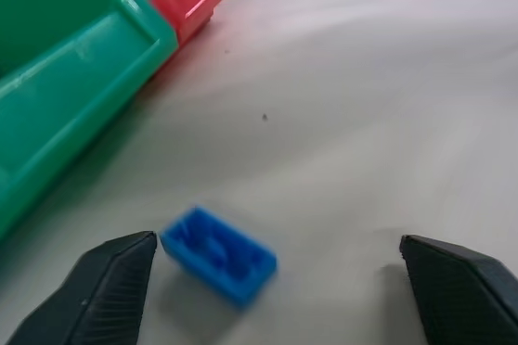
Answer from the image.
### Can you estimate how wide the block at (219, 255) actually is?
17mm

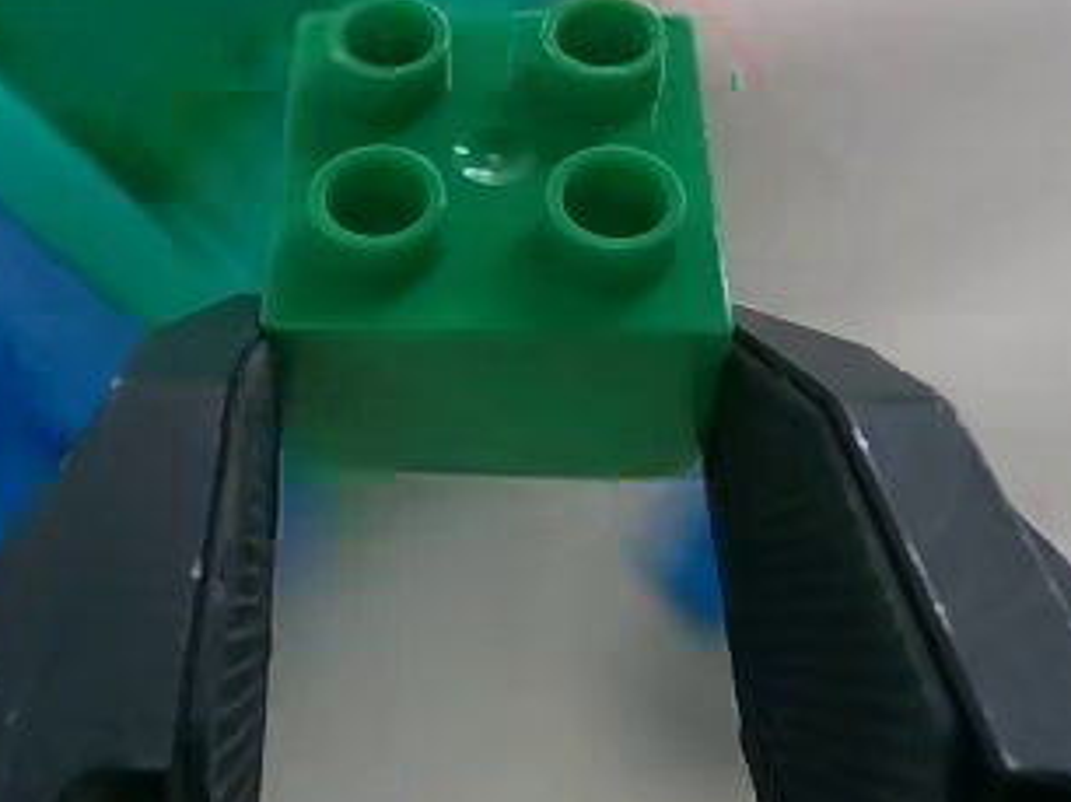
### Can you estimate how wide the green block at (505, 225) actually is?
32mm

